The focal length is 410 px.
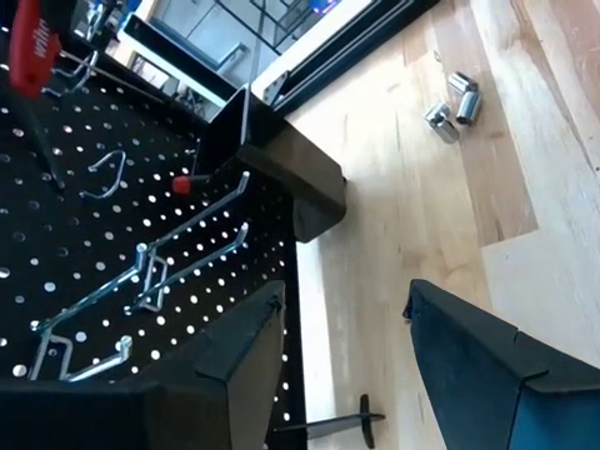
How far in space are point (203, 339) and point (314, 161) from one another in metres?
0.326

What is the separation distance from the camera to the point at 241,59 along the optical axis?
340.1cm

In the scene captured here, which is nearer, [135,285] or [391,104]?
[135,285]

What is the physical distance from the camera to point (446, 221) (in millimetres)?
341

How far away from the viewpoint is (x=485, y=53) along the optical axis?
382 millimetres

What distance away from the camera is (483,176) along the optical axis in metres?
0.331

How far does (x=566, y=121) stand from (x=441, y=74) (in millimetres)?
155

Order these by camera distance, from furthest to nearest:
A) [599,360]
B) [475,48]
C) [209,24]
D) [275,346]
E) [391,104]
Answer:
1. [209,24]
2. [391,104]
3. [475,48]
4. [599,360]
5. [275,346]

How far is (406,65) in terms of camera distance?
0.466 meters

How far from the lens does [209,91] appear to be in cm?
303.3

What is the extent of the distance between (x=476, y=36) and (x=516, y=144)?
14.7cm

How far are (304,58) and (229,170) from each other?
0.416 meters

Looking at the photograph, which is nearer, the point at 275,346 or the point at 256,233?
the point at 275,346

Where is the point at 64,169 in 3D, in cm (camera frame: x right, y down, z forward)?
(-16.6, -3.9, 29.1)

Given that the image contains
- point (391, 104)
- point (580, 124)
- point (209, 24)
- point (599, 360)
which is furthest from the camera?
point (209, 24)

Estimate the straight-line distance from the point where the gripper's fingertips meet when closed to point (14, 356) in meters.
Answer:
0.208

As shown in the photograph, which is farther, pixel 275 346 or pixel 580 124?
pixel 580 124

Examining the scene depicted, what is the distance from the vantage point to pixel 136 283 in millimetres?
293

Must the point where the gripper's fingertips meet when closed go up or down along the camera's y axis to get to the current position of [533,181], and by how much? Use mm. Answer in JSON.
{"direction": "up", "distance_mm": 53}

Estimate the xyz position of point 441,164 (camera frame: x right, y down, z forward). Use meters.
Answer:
(0.131, -0.056, 0.370)

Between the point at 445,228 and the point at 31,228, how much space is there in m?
0.303

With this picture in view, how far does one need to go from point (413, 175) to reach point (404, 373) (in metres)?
0.184

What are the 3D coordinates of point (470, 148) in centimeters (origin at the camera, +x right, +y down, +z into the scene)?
(15.1, -6.8, 35.2)

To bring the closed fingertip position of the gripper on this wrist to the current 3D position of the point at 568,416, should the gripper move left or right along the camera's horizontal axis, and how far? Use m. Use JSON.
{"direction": "right", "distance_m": 0.019}

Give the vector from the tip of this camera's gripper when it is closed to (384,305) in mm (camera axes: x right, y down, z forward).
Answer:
(60, 51, 246)

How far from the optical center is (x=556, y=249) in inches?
10.45

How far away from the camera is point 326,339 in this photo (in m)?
0.389
